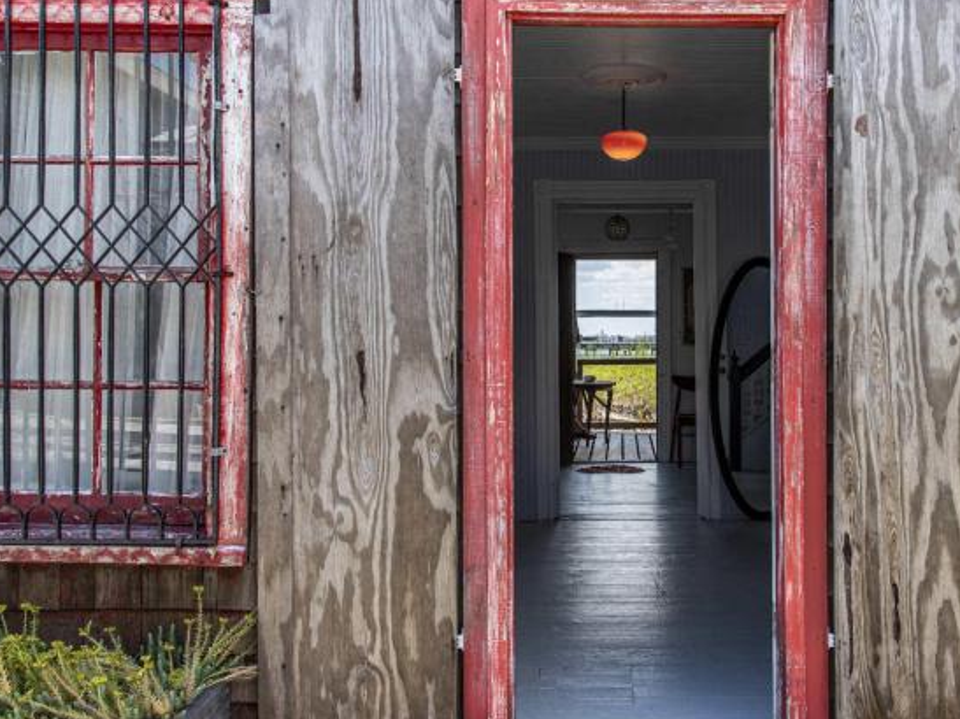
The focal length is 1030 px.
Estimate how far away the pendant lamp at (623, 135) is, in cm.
489.5
